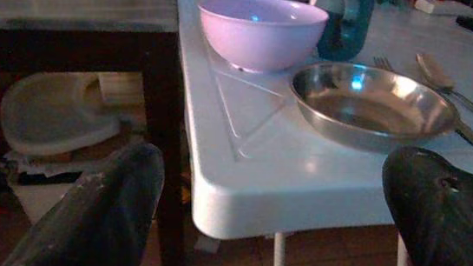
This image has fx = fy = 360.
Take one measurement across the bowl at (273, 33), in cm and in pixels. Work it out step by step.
Physical size: about 12.6 cm
Endpoints: (204, 33), (321, 33)
Size in pixels = 321 - 204 = 117 px
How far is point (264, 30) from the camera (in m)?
0.334
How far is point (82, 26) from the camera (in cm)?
51.7
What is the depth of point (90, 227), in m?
0.062
